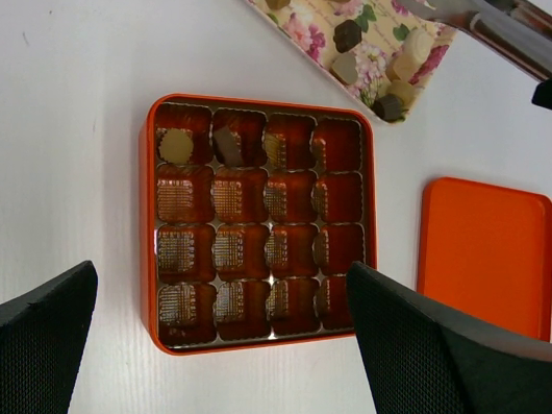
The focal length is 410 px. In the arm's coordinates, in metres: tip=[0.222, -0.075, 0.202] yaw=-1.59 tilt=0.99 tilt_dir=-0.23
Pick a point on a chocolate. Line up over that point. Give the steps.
Chocolate: at (348, 35)
Spot straight below the gripper: (160, 267)
Error right in the image ~ 0.174 m
Error up in the image ~ 0.210 m
Image right, in the arm's axes = (cos(yaw), sin(yaw)) = (cos(-1.59), sin(-1.59)) = (-0.019, -1.000)
Image up, in the arm's axes = (-sin(yaw), cos(yaw)) = (1.000, -0.019)
Move = error right * image right + error up * image up = 0.174 * (-0.019, -1.000) + 0.210 * (1.000, -0.019) = (0.207, -0.178) m
Goal = tip + move = (0.222, -0.075) + (0.207, -0.178) = (0.429, -0.253) m
Length of the move = sqrt(0.207**2 + (-0.178)**2) = 0.273 m
Lined up before moving (within 0.02 m)? 0.273 >= 0.02, so no
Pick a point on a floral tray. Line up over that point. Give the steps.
Floral tray: at (308, 20)
Spot straight below the gripper: (160, 267)
Error right in the image ~ 0.141 m
Error up in the image ~ 0.227 m
Image right, in the arm's axes = (cos(yaw), sin(yaw)) = (cos(-1.59), sin(-1.59)) = (-0.019, -1.000)
Image up, in the arm's axes = (-sin(yaw), cos(yaw)) = (1.000, -0.019)
Move = error right * image right + error up * image up = 0.141 * (-0.019, -1.000) + 0.227 * (1.000, -0.019) = (0.224, -0.145) m
Goal = tip + move = (0.222, -0.075) + (0.224, -0.145) = (0.446, -0.220) m
Length of the move = sqrt(0.224**2 + (-0.145)**2) = 0.267 m
Lined up before moving (within 0.02 m)? 0.267 >= 0.02, so no
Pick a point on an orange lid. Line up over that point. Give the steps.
Orange lid: at (486, 234)
Spot straight below the gripper: (160, 267)
Error right in the image ~ 0.358 m
Error up in the image ~ 0.032 m
Image right, in the arm's axes = (cos(yaw), sin(yaw)) = (cos(-1.59), sin(-1.59)) = (-0.019, -1.000)
Image up, in the arm's axes = (-sin(yaw), cos(yaw)) = (1.000, -0.019)
Move = error right * image right + error up * image up = 0.358 * (-0.019, -1.000) + 0.032 * (1.000, -0.019) = (0.025, -0.359) m
Goal = tip + move = (0.222, -0.075) + (0.025, -0.359) = (0.247, -0.434) m
Length of the move = sqrt(0.025**2 + (-0.359)**2) = 0.360 m
Lined up before moving (within 0.02 m)? 0.360 >= 0.02, so no
